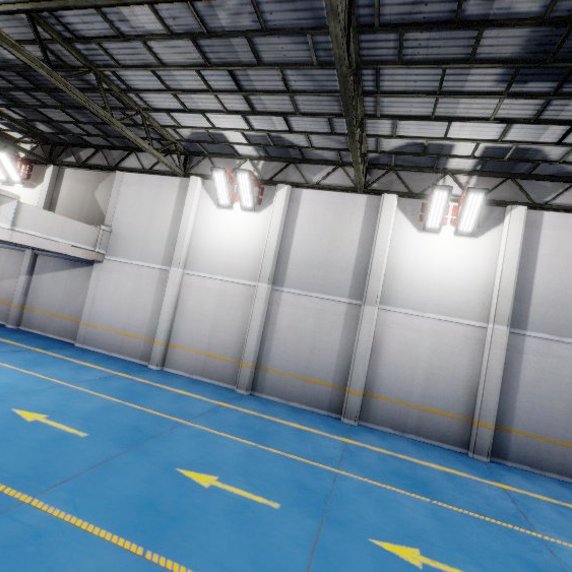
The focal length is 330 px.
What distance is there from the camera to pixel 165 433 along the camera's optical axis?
25.2 ft

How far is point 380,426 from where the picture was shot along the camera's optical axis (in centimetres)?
1069

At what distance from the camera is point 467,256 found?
10.6m

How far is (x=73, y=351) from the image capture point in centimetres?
1367

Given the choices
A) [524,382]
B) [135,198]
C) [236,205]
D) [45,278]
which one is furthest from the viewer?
[45,278]

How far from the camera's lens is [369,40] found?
6.74m

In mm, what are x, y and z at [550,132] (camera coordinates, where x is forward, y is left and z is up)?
(8229, -6889, 3994)

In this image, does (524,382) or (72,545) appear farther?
(524,382)

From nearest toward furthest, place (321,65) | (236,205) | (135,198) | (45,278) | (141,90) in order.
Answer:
(321,65), (141,90), (236,205), (135,198), (45,278)

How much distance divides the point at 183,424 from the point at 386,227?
8737 millimetres

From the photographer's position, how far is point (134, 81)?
10.0 meters

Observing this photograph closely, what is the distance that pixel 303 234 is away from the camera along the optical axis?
40.3 ft

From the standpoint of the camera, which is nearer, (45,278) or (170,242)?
(170,242)

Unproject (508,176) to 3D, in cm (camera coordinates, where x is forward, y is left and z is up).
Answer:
(1047, -736, 362)

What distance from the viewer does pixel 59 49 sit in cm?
927

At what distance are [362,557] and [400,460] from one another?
168 inches

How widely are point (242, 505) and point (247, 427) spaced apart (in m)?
3.44

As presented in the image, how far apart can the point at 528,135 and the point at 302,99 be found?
6208mm

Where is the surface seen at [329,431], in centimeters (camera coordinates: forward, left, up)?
(974, -133, -439)

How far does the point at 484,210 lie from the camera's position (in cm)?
1057

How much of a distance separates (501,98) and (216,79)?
23.7 feet

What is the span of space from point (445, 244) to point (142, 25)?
10336mm
